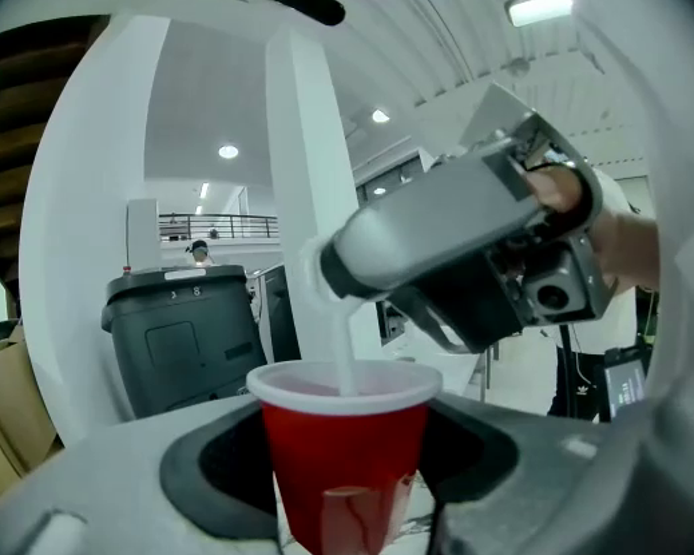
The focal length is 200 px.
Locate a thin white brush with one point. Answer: no thin white brush visible
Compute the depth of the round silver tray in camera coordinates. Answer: not in the image
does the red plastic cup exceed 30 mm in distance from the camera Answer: yes
